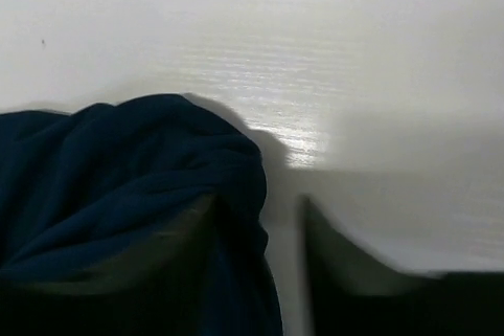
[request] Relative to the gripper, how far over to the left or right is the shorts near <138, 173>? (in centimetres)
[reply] The sideways correction needed to align the end effector with the shorts near <138, 173> is 5.3 centimetres left.
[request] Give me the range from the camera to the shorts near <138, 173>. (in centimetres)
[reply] In this image, the depth of the shorts near <138, 173> is roughly 17.8 centimetres.
